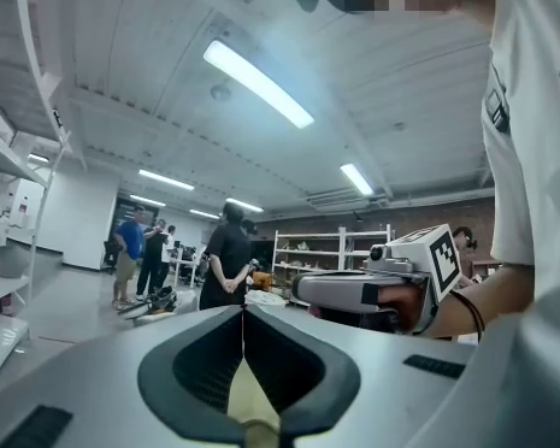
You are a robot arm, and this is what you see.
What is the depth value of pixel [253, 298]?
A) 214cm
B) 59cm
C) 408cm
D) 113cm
A)
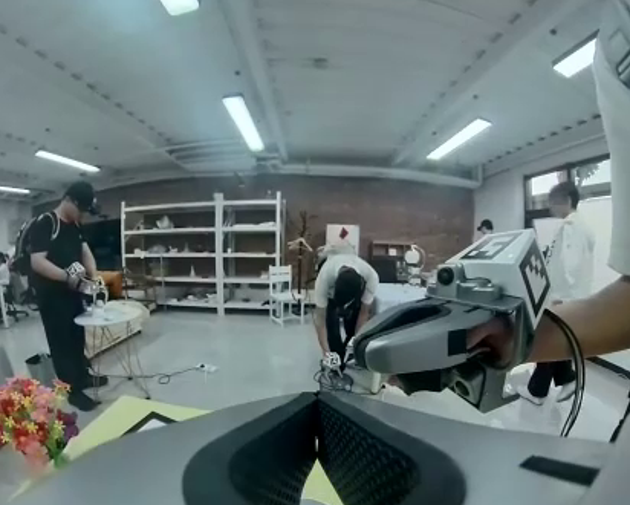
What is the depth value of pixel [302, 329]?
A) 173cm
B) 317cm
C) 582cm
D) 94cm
B)
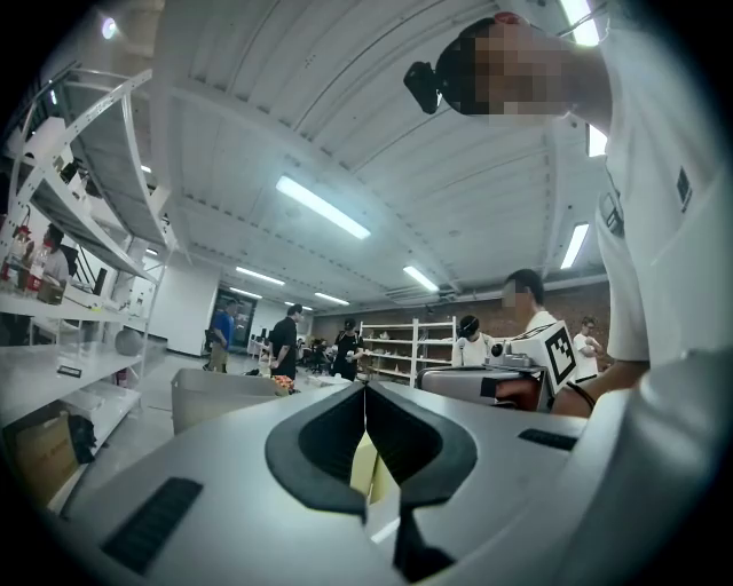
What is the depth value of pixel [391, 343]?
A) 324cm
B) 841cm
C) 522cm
C)
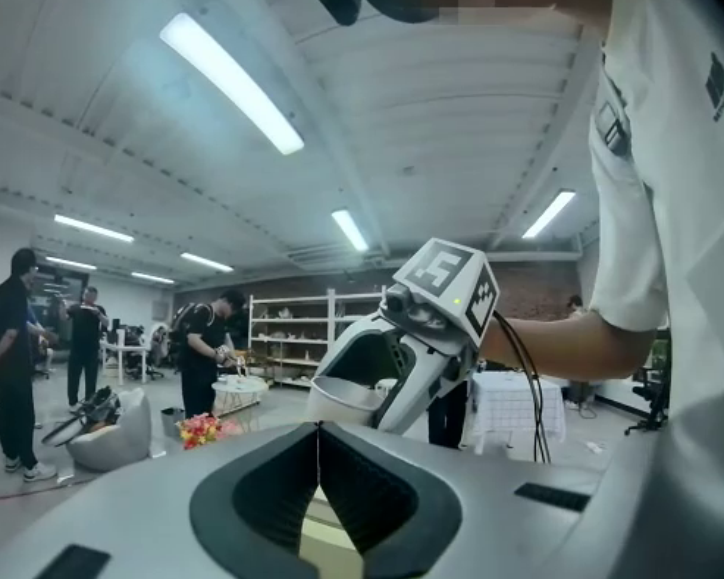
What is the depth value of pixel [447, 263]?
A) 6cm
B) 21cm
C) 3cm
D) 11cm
B)
